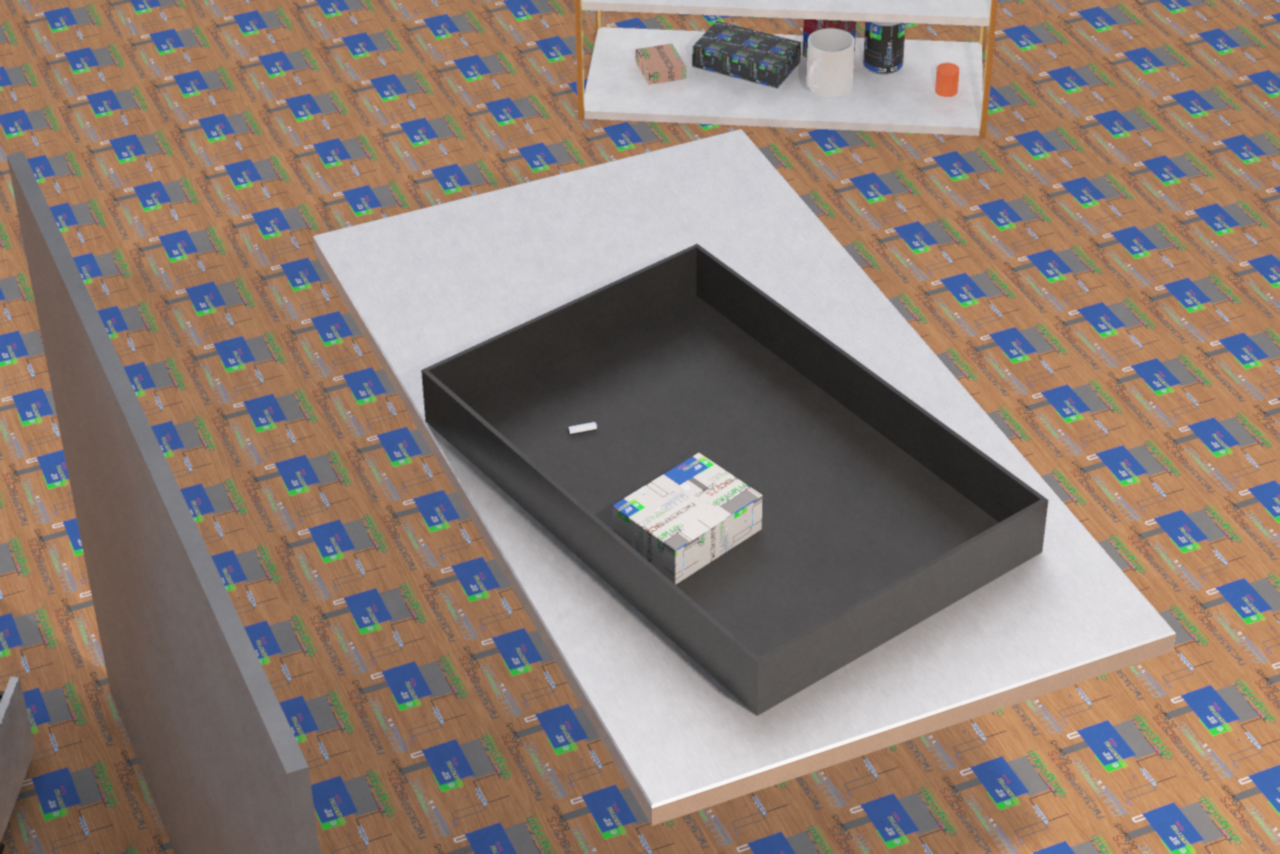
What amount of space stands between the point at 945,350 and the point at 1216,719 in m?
0.877

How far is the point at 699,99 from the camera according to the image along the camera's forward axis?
4.765 metres

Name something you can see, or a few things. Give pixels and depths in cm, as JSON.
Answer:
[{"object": "box", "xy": [688, 517], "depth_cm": 280.0}]

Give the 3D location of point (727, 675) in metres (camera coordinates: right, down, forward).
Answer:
(0.089, 0.253, 2.661)

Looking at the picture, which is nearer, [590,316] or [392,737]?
[590,316]

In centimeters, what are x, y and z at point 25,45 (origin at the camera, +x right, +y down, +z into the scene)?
(-116.5, -72.4, 496.5)

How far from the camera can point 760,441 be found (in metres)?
2.976

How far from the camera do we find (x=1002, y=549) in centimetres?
277.6

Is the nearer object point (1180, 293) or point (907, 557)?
point (907, 557)

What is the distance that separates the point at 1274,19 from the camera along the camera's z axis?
499.8cm

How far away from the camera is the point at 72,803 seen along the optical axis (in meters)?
3.467

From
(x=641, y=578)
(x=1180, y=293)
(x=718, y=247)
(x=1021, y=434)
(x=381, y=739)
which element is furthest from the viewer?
(x=1180, y=293)

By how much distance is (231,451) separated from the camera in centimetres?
402.8

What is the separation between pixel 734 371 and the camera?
3.076 metres

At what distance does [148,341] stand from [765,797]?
1391 mm

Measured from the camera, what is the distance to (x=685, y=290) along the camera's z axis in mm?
3176

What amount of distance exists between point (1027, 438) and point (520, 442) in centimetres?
128.6

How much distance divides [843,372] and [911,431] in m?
0.117
